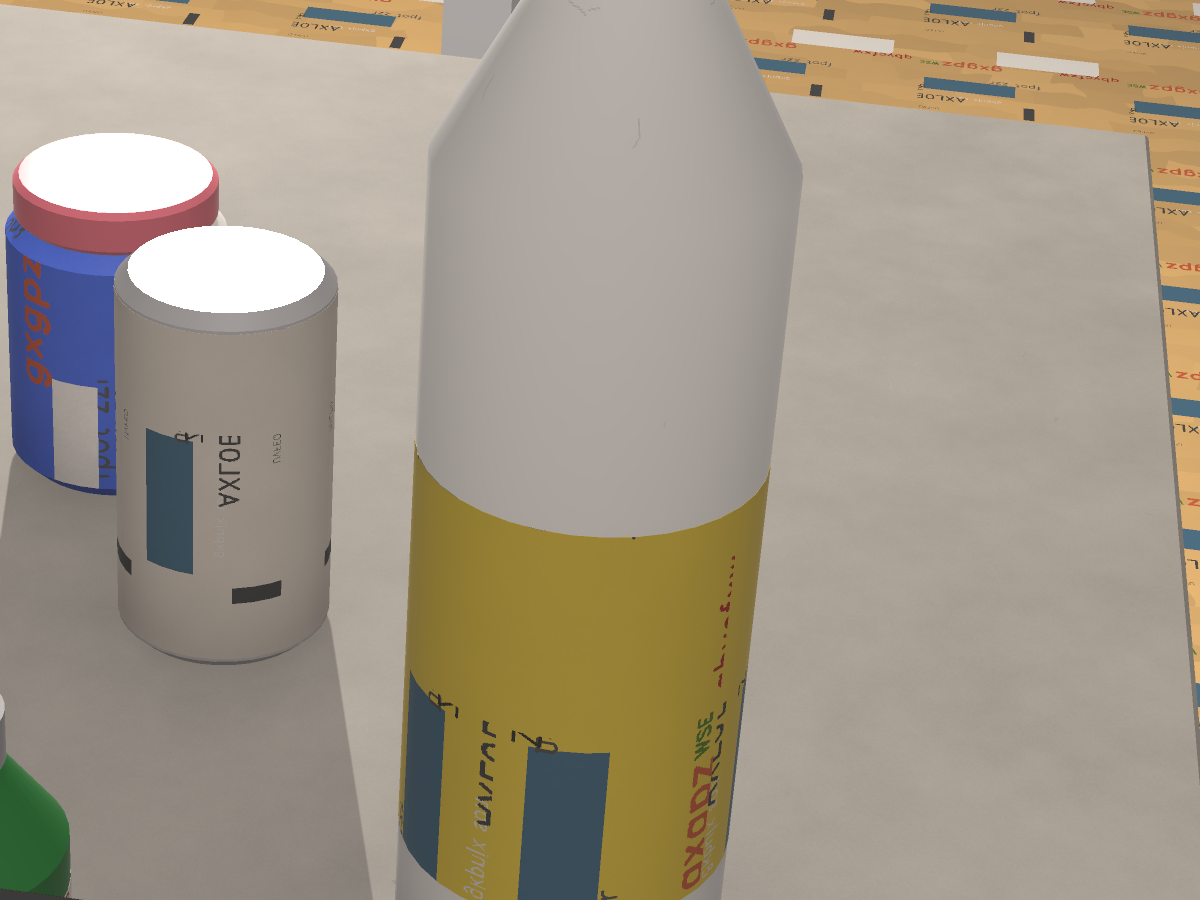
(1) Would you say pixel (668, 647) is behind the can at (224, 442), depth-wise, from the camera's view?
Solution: Nope.
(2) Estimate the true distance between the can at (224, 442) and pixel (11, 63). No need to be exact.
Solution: Approx. 494 mm.
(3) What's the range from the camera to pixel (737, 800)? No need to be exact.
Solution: Approx. 863 mm.
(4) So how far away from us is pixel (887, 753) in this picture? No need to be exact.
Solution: Approx. 889 mm.
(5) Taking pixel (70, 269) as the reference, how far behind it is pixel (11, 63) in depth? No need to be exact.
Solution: Approx. 360 mm.
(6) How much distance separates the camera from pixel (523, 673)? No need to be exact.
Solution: Approx. 710 mm.
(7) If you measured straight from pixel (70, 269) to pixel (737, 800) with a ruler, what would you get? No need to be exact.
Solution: Approx. 276 mm.
